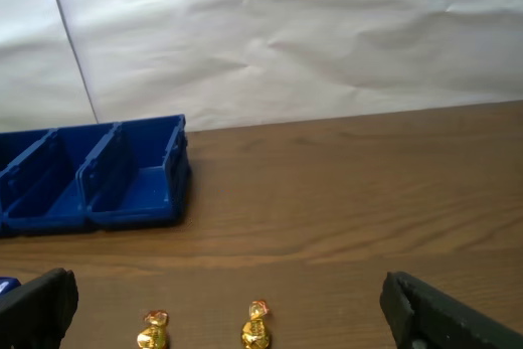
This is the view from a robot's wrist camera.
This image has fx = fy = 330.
Q: Suppose the gripper extends 20 cm forward. Do the fingertips end up short of the point level with the gold candy near (255, 335)? Format: JSON
A: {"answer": false}
Q: Quick question: if the gripper goes left, does it move away from the gold candy near (255, 335)? Format: JSON
A: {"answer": true}
